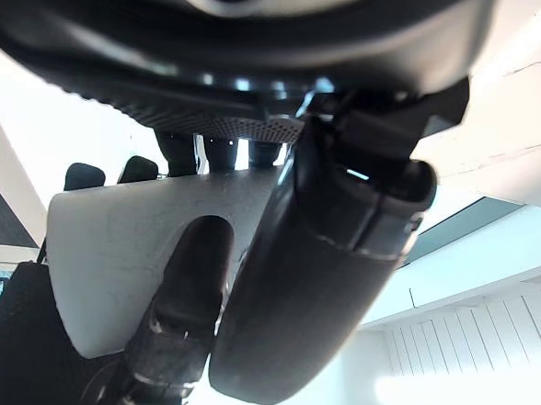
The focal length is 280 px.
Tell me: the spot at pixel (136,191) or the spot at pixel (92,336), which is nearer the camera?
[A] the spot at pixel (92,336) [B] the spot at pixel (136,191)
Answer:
[A] the spot at pixel (92,336)
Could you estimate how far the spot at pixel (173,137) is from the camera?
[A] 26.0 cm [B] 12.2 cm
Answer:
[B] 12.2 cm
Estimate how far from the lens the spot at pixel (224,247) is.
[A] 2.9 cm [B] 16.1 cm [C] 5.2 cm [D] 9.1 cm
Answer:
[D] 9.1 cm
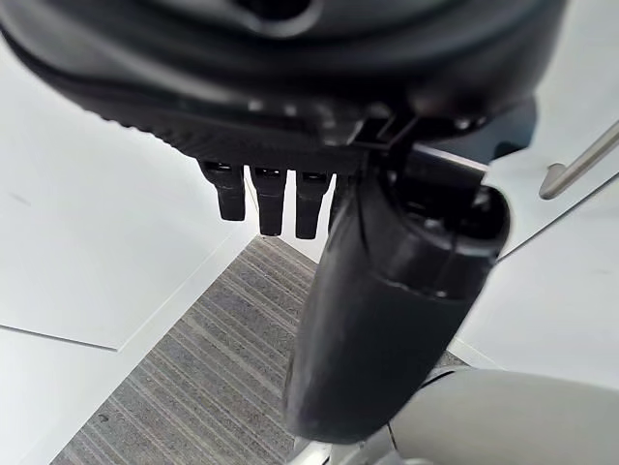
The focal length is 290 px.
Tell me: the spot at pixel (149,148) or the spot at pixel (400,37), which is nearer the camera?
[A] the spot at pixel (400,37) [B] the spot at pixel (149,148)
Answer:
[A] the spot at pixel (400,37)
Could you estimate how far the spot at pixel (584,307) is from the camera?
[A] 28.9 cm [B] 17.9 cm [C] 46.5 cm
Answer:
[A] 28.9 cm
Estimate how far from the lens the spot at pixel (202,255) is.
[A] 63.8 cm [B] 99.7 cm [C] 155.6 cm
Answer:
[A] 63.8 cm
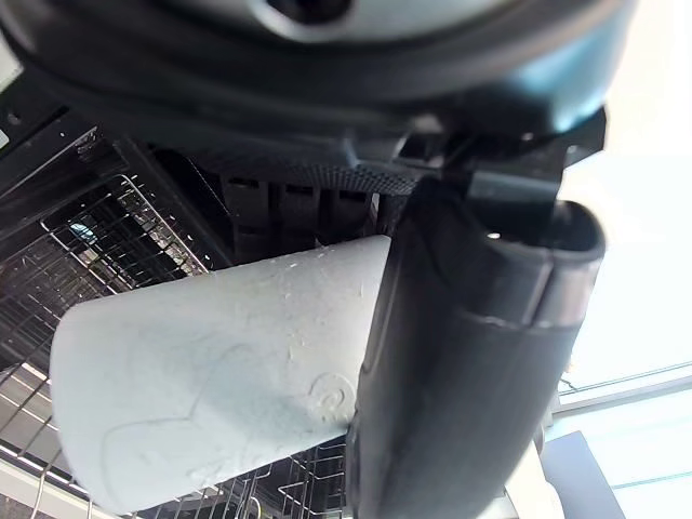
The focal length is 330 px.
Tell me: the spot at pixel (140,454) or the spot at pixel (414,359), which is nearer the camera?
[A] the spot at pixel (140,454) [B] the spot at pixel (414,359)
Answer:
[B] the spot at pixel (414,359)
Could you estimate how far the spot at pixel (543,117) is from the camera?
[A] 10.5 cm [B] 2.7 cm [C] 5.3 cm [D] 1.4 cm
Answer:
[C] 5.3 cm
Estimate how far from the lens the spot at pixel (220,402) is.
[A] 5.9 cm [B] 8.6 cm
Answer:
[B] 8.6 cm
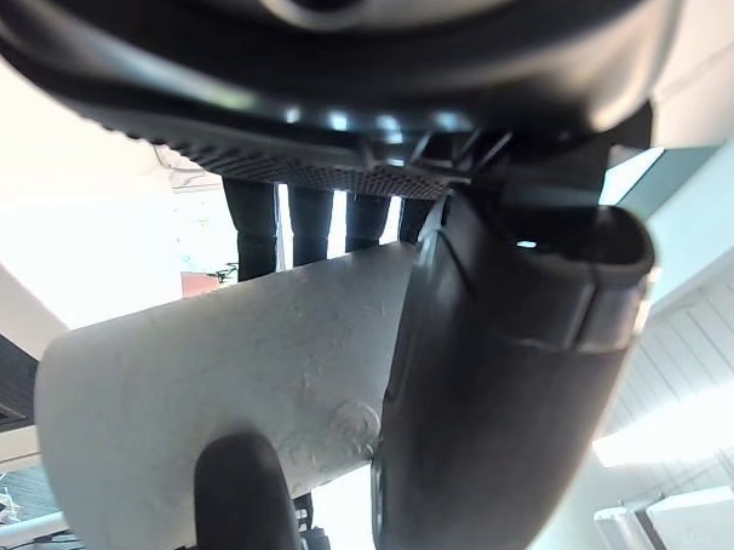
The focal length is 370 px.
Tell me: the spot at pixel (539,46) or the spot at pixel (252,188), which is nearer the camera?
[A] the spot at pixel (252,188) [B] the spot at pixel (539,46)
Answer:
[B] the spot at pixel (539,46)
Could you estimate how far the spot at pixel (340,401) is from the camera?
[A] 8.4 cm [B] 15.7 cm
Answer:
[A] 8.4 cm
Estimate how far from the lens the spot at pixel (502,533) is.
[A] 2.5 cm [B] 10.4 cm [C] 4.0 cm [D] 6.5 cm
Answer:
[D] 6.5 cm
